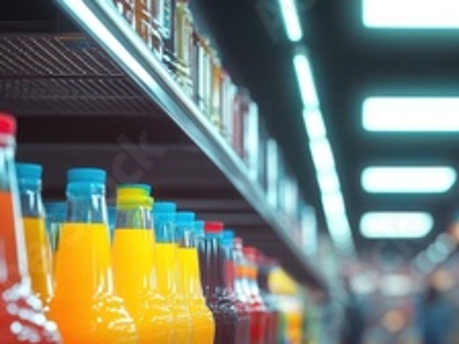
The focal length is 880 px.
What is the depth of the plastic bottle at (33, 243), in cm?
105.5
